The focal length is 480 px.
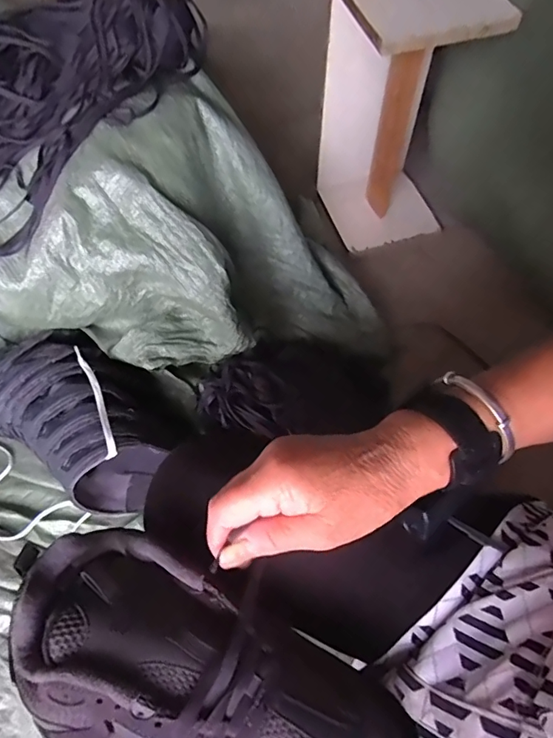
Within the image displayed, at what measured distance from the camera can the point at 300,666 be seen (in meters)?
0.278

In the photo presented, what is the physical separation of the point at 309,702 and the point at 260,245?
2.359 feet

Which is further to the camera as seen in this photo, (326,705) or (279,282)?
(279,282)

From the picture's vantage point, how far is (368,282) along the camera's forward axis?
3.486 feet

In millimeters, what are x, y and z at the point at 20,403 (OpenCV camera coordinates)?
(-391, 53, 713)

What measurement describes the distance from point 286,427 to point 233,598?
0.418 metres

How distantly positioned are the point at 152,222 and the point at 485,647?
602 millimetres

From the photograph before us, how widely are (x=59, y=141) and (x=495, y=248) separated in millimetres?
788

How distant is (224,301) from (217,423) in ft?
0.610

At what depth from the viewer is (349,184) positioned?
3.638 feet

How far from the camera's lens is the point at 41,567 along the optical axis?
0.973ft

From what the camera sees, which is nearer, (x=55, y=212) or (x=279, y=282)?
(x=55, y=212)

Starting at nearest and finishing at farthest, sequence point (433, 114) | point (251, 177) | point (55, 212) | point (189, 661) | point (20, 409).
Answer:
point (189, 661)
point (55, 212)
point (20, 409)
point (251, 177)
point (433, 114)

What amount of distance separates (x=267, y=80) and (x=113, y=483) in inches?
61.48

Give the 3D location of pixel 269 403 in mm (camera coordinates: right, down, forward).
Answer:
(-11, 51, 700)

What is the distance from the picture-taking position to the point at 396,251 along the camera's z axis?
1035mm

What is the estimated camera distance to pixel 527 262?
894 mm

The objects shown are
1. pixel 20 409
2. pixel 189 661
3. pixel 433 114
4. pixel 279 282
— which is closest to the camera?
pixel 189 661

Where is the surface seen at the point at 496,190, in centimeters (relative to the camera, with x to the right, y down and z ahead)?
(40.8, -33.1, 92.5)

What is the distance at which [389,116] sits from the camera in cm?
90.1

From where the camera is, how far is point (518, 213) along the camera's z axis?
0.889m

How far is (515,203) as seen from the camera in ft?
2.920
